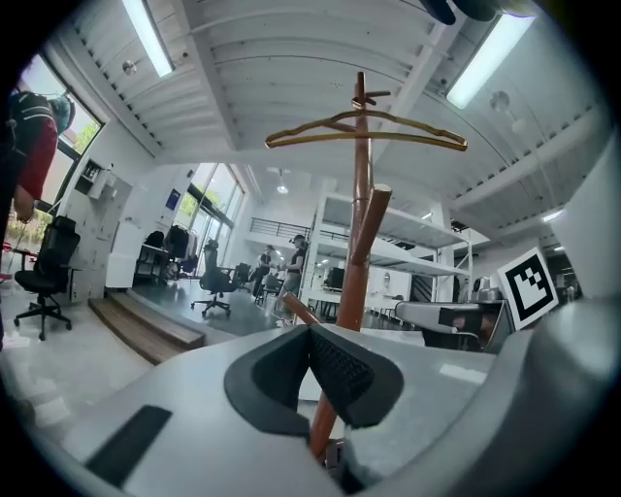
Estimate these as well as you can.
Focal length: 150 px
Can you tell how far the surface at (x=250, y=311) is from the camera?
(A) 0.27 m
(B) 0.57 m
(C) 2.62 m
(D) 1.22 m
(C) 2.62 m
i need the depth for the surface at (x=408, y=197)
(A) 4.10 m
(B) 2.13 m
(B) 2.13 m
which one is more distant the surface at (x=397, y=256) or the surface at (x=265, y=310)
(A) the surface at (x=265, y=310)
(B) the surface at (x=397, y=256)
(A) the surface at (x=265, y=310)
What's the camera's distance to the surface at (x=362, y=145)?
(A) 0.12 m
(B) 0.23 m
(B) 0.23 m
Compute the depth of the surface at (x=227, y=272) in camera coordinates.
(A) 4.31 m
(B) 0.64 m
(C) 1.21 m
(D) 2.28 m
(D) 2.28 m
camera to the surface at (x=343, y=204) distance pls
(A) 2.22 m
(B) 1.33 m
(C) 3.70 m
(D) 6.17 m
(B) 1.33 m
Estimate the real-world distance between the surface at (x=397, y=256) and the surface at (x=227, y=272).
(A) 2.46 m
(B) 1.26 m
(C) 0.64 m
(A) 2.46 m
